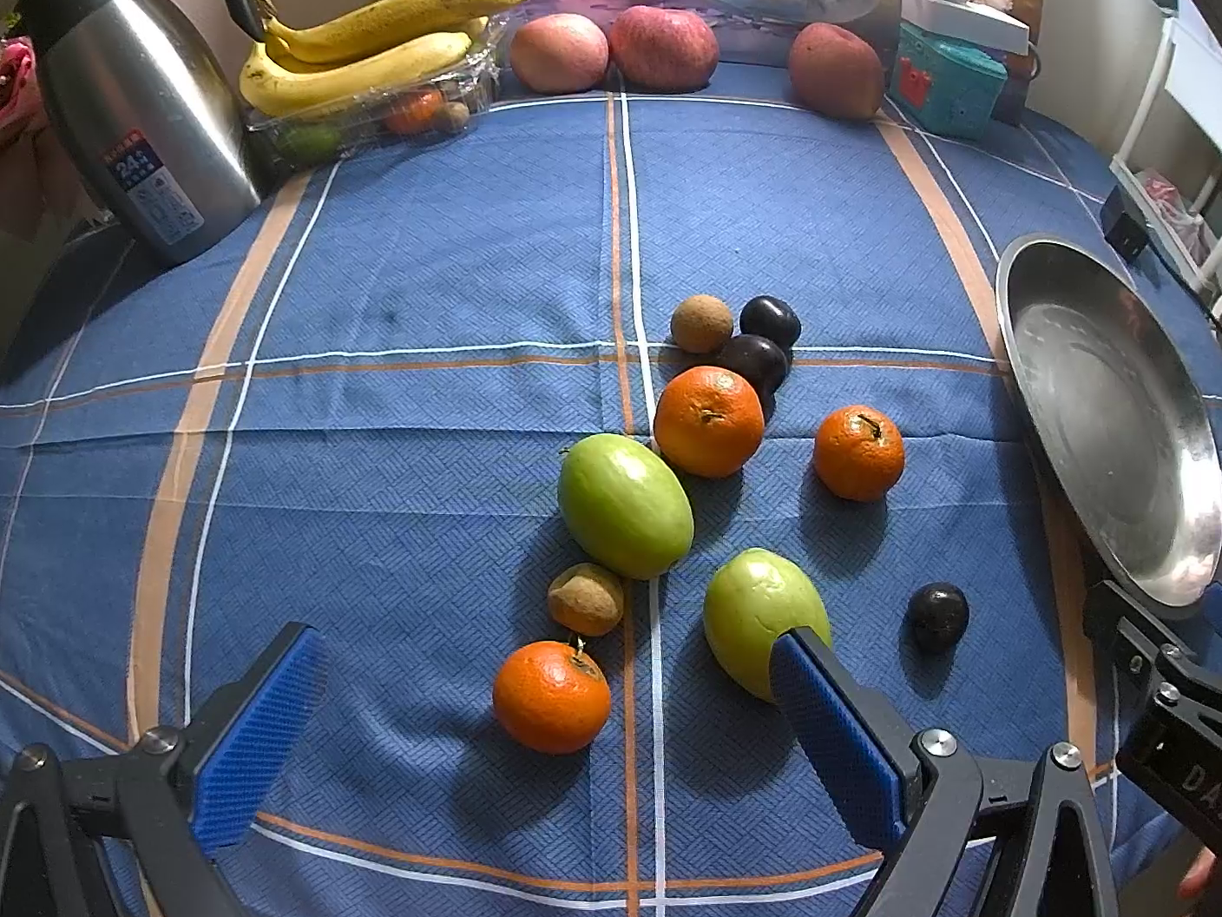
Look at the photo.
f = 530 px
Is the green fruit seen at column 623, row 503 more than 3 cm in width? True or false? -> true
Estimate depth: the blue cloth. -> 24.4 cm
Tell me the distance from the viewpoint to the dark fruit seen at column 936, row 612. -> 14.7 cm
